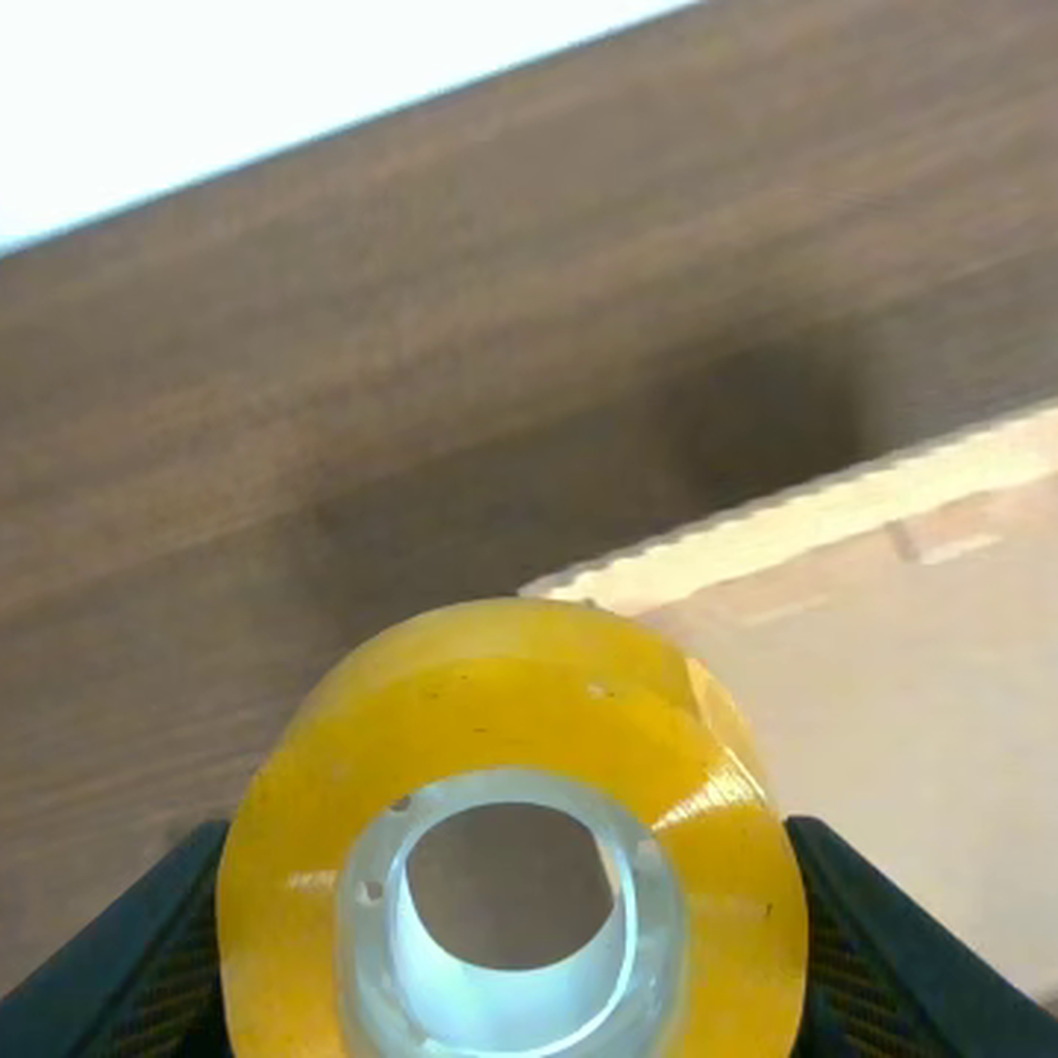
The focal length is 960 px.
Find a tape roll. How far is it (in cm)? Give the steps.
Pixel: (515, 700)
Edge pixels: (230, 828), (783, 828)
Span in pixels = 783 - 230 = 553 px
Actual span ~ 4.5 cm
Depth = focal length * actual span / span in pixels = 960 * 4.5 / 553 = 7.8 cm
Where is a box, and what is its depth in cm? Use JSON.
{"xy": [1044, 630], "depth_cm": 26.8}
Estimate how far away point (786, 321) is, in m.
0.369
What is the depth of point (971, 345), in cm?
36.2
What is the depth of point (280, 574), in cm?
37.4
